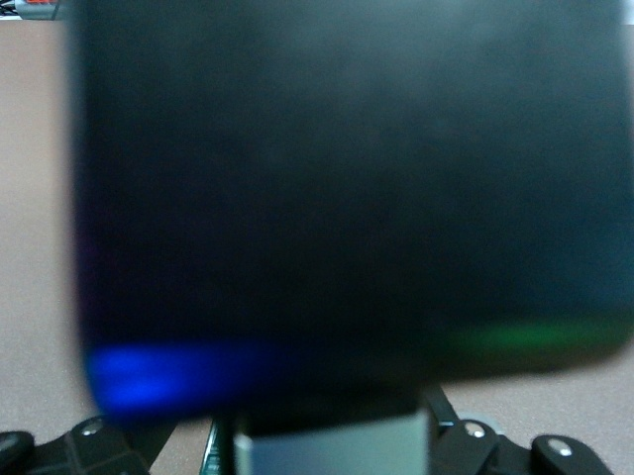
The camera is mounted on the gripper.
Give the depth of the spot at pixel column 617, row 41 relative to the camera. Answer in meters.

0.07 m

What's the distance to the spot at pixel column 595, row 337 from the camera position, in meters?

0.09 m

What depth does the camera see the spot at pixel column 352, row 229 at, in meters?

0.07 m

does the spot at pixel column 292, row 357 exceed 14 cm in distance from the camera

No

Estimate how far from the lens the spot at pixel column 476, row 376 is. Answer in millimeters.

183 mm

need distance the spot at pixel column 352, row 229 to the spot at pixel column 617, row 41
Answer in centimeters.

6 cm

